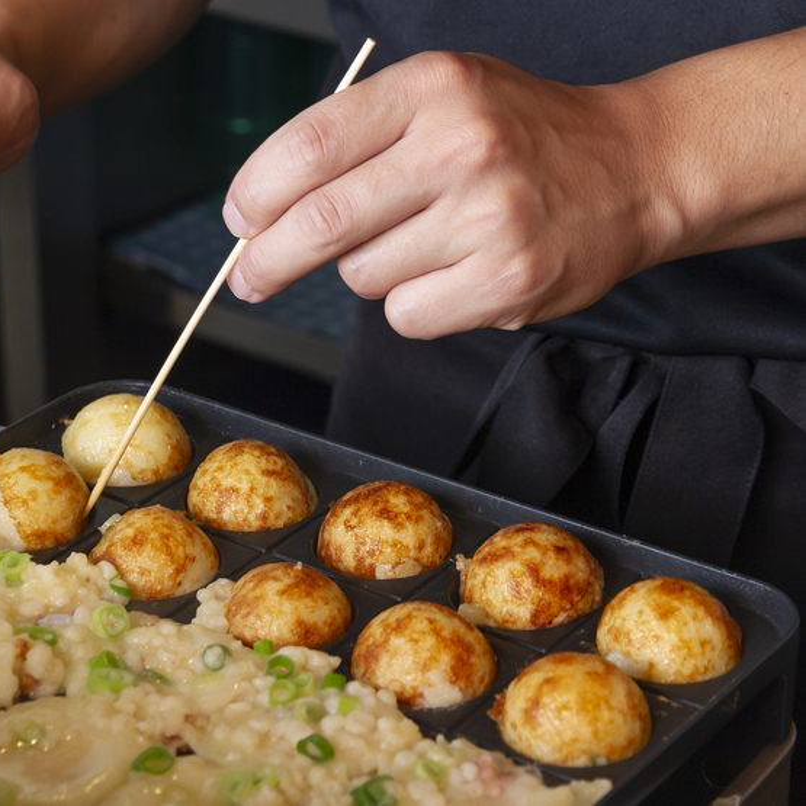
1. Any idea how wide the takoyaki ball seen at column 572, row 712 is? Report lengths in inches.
roughly 1.6 inches
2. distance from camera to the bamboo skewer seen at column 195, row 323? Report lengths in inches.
roughly 20.5 inches
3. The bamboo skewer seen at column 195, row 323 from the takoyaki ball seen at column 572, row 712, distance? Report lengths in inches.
roughly 6.5 inches
